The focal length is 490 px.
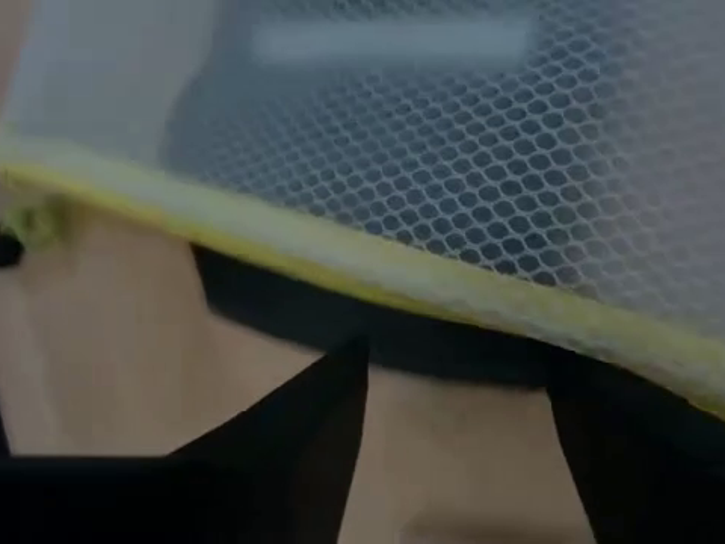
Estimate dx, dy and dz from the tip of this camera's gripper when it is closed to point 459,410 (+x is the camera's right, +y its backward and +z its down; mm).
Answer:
(7, -32, 21)

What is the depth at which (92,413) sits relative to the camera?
0.199 m

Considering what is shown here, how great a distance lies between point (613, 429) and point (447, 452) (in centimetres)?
7.4

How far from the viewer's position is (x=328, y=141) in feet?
0.472

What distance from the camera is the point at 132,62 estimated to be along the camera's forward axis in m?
0.176

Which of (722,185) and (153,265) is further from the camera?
(153,265)

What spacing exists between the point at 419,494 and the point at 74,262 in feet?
0.538

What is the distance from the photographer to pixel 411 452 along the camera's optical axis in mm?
144

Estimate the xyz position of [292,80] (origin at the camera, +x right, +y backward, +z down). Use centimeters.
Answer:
(-2.1, -15.5, -5.9)

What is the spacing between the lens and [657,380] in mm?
85

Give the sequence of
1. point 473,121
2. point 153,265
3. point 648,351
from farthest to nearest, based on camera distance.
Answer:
1. point 153,265
2. point 473,121
3. point 648,351

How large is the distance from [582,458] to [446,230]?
0.063m

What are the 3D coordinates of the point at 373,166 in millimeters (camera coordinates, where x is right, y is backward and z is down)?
(3, -136, -29)

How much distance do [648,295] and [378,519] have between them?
0.101m

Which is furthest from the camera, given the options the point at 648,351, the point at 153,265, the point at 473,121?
the point at 153,265

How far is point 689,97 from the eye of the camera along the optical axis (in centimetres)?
11.3

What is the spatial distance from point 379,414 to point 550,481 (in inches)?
2.05

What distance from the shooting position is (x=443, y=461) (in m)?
0.140

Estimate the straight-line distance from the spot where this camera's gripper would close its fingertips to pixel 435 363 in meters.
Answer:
0.031

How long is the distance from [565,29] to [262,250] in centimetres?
9.9

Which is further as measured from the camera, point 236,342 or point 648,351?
point 236,342

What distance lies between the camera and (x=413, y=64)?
0.462 feet

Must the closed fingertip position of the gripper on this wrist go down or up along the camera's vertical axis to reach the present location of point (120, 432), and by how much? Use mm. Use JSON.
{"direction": "down", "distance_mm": 42}

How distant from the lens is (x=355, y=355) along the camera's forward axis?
94mm

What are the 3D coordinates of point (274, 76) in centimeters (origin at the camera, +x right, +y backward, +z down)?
(-2.8, -15.8, -6.2)

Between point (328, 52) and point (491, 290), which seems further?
point (328, 52)

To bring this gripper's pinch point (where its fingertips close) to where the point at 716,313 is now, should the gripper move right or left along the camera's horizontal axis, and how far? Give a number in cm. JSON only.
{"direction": "right", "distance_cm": 6.0}
